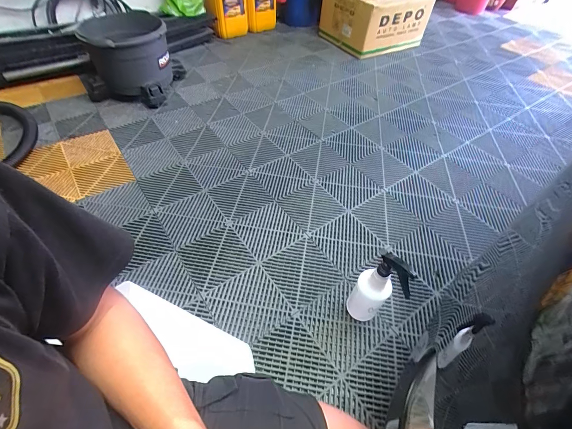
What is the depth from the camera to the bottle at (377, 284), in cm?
73.2
